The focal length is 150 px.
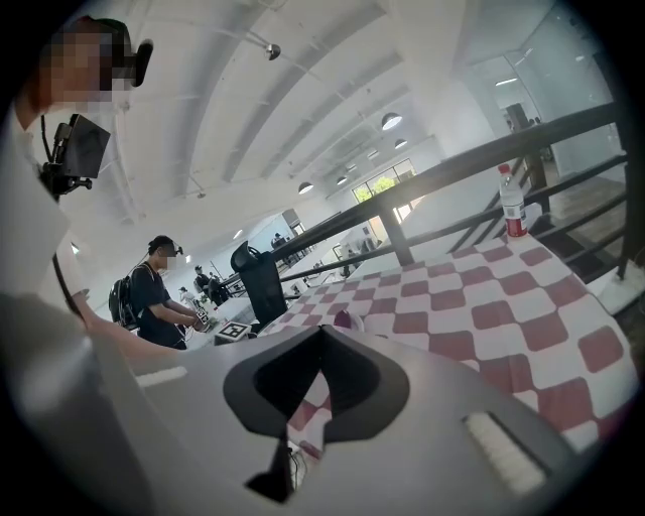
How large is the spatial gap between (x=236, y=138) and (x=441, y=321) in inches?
189.92

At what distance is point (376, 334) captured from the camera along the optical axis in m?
0.370

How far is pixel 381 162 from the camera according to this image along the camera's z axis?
5.651m

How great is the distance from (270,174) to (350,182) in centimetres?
346.2

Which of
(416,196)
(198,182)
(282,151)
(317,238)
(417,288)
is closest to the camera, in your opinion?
(417,288)

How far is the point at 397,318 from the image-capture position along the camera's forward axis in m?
0.376

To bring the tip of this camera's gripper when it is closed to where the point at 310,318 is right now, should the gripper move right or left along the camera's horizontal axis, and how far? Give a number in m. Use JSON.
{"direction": "left", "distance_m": 0.044}

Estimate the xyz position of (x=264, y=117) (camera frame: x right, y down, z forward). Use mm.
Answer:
(-1377, -3249, 2751)

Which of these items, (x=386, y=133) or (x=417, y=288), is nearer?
(x=417, y=288)

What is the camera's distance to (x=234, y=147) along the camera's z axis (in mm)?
3264

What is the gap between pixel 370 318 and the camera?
1.432 feet

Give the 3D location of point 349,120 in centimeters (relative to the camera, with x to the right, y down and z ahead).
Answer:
(86.5, -441.0, 401.8)

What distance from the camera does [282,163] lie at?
4.826 metres

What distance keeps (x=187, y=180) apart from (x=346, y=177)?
5.841m

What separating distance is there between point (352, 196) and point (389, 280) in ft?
21.872

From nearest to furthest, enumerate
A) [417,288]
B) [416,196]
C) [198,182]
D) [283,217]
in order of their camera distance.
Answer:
[417,288] → [416,196] → [198,182] → [283,217]

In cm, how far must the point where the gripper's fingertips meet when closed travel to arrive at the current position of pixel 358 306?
45.9

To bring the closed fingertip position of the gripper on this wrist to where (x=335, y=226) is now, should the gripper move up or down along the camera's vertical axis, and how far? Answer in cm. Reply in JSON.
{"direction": "up", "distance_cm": 19.6}

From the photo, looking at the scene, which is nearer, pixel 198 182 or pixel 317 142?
pixel 198 182

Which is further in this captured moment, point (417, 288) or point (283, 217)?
point (283, 217)

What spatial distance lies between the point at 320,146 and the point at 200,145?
3962 millimetres

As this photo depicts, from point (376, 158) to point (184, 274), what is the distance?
335.43 inches

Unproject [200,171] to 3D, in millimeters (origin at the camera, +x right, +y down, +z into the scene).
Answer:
(-3216, -2174, 3066)

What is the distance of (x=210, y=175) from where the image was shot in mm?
3519

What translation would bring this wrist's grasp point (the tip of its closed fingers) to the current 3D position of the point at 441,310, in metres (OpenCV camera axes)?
(0.301, 0.086, 0.202)

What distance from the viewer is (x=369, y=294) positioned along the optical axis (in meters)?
0.556

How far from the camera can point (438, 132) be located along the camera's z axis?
398.8 centimetres
